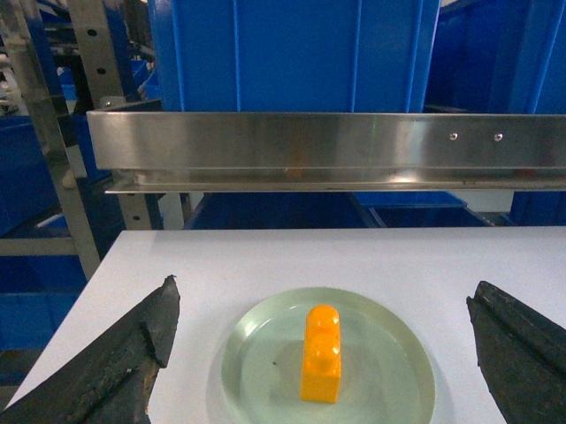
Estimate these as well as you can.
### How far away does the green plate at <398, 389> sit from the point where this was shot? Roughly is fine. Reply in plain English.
The z-distance from the camera to the green plate at <398, 389> is 0.30 meters.

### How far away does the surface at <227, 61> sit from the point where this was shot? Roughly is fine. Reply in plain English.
The z-distance from the camera to the surface at <227, 61> is 0.40 meters.

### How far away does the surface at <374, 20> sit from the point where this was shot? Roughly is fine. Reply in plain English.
The z-distance from the camera to the surface at <374, 20> is 0.38 meters.

